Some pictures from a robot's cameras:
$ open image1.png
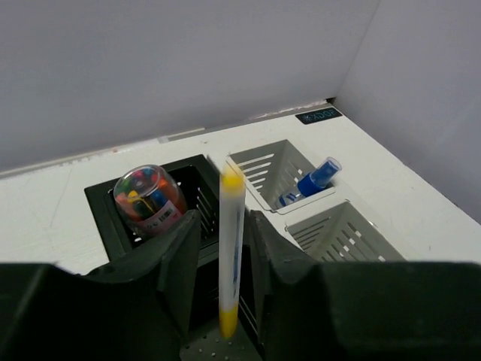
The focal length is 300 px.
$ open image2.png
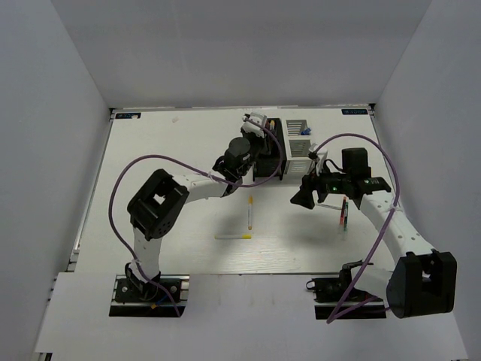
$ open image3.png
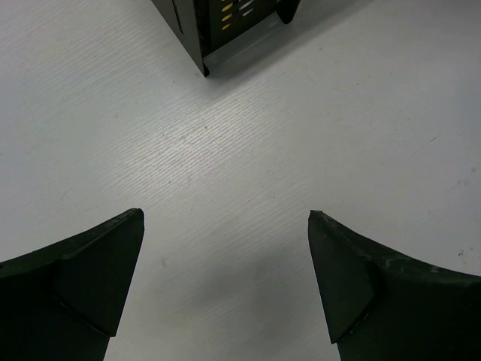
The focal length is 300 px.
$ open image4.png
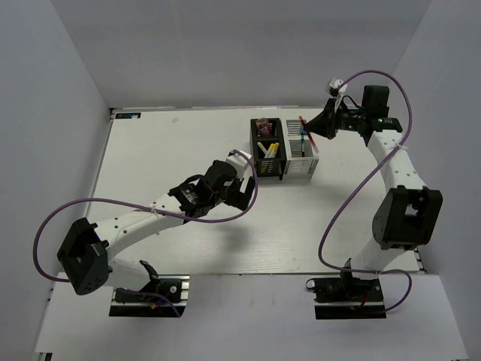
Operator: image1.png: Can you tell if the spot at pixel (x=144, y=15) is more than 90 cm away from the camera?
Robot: No
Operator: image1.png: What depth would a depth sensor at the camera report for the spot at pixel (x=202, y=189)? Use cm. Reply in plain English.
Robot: 26.6 cm, roughly.
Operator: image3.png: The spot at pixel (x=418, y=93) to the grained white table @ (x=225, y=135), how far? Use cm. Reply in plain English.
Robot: Roughly 20.7 cm in a straight line.
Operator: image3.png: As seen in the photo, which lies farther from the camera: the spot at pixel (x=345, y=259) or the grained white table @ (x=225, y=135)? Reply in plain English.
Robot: That's the grained white table @ (x=225, y=135).
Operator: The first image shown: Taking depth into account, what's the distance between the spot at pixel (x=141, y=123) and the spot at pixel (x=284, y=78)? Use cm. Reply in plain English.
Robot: Around 28.3 cm, point to point.
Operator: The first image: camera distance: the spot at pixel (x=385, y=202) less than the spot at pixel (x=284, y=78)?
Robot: Yes
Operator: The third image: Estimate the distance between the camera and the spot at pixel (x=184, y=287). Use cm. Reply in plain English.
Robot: Around 28.5 cm.
